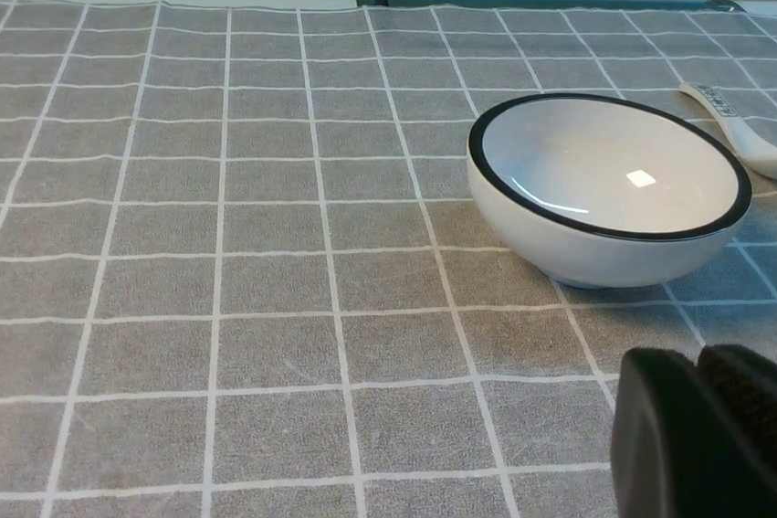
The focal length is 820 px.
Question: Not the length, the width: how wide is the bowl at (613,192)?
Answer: About 0.111 m.

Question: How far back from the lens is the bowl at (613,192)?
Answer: About 0.372 m.

